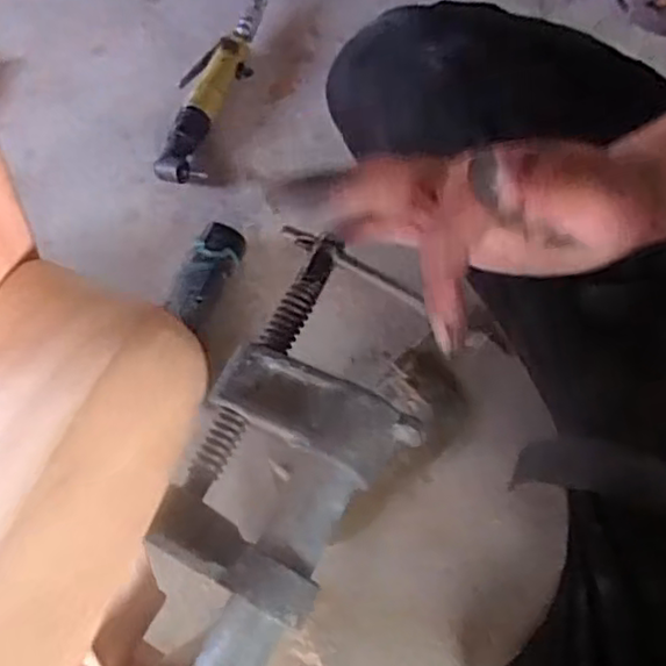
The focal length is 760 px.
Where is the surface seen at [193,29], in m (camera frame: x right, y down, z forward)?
(-0.175, -0.372, 0.949)

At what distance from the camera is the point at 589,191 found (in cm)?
32.9

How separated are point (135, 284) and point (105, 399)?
722mm

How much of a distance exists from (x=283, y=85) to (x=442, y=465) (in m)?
0.514

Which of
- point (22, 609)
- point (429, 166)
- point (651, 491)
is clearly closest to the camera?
point (22, 609)

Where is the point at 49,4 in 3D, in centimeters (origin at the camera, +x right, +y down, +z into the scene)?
(-37.0, -42.5, 98.8)

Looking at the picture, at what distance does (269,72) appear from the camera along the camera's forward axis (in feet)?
3.098

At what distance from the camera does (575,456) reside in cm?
46.5

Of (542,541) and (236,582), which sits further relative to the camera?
(542,541)

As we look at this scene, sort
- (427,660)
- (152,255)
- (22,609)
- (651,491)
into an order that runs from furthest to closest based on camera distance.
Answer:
(152,255)
(427,660)
(651,491)
(22,609)

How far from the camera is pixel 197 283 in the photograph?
0.763 m

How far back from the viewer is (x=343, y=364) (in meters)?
0.748

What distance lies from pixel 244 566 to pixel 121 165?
68.6cm

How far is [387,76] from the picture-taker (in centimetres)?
54.6

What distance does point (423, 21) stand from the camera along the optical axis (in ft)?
1.870

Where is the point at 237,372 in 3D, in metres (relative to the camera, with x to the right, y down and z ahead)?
(-0.042, 0.017, 0.326)

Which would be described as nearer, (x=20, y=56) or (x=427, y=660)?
(x=427, y=660)

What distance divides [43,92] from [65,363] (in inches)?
36.01

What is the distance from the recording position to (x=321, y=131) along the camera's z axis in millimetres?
915

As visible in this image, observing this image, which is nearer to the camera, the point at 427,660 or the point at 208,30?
the point at 427,660

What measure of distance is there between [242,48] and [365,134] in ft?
1.412

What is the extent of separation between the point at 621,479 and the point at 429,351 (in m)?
0.335

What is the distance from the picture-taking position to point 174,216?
0.858m
